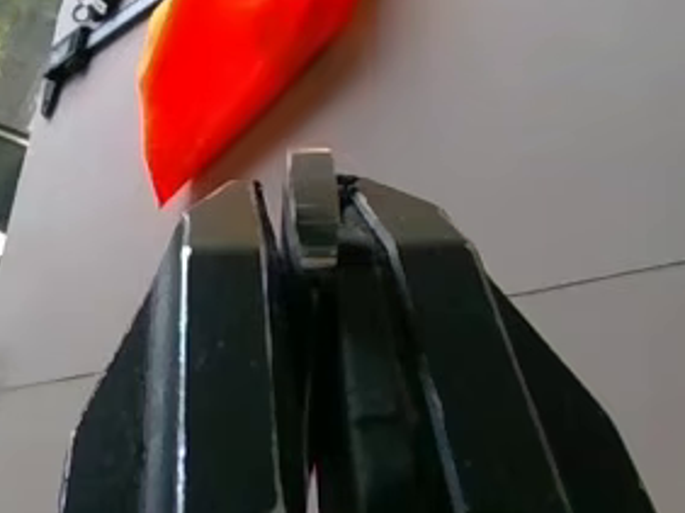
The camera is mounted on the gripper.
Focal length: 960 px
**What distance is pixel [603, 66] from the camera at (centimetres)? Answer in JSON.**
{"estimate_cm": 33.0}

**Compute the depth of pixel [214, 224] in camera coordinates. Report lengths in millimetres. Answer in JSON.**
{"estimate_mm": 81}

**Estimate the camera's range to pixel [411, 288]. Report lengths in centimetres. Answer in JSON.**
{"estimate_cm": 7.3}

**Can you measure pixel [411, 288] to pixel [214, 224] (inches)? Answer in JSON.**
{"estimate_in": 0.7}

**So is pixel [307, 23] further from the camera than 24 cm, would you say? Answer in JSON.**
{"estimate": true}

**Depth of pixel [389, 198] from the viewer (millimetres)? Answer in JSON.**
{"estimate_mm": 89}

